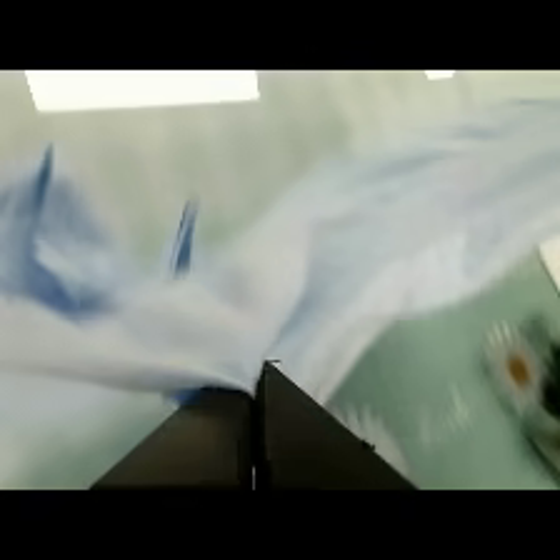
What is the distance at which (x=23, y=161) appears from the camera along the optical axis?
0.577m

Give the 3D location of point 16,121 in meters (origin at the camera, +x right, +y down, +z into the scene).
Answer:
(-0.239, -0.165, 0.585)

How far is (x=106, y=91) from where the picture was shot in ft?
2.099

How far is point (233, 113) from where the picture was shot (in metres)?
0.696

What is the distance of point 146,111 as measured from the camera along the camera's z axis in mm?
650

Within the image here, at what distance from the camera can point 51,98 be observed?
0.606 metres

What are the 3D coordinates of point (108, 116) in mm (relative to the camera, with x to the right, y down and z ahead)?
(-159, -182, 628)

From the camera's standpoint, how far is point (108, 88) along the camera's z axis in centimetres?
64.2

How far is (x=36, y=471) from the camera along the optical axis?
1.636 feet

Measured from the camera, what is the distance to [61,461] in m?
0.510

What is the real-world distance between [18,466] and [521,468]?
0.568 meters

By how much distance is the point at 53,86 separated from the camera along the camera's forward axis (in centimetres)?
61.2

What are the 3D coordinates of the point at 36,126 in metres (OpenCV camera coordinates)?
(-0.223, -0.162, 0.595)
